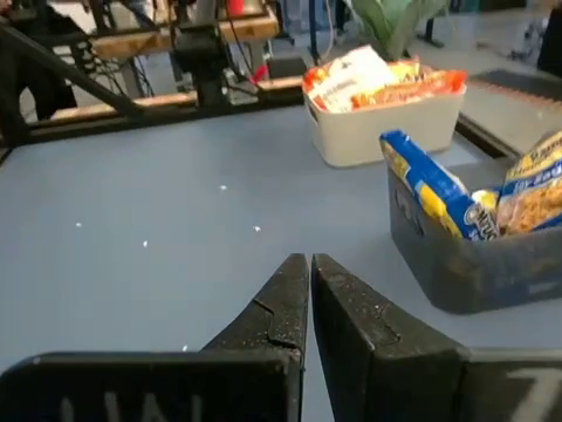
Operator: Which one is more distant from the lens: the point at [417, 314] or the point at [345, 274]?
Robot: point at [417, 314]
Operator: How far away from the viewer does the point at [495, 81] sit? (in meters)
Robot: 2.959
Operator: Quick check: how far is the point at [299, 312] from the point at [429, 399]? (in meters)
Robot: 0.032
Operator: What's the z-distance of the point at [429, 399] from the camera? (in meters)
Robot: 0.042
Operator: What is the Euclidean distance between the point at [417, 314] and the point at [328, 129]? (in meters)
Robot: 0.266
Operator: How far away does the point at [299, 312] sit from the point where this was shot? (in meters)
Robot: 0.071
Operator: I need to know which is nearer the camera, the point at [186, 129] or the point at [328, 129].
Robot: point at [328, 129]
